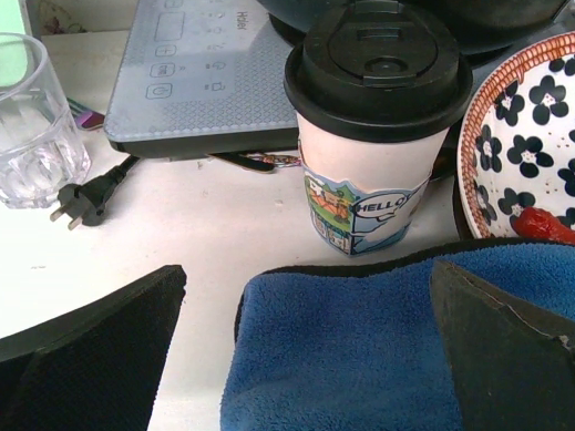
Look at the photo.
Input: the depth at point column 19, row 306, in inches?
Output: 10.1
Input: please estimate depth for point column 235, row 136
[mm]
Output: 279
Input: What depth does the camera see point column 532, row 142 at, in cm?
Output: 25.1
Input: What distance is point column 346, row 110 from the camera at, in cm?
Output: 18.2
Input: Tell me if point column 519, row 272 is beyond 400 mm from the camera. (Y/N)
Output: N.
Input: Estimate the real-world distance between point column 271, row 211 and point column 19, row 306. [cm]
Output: 16.0
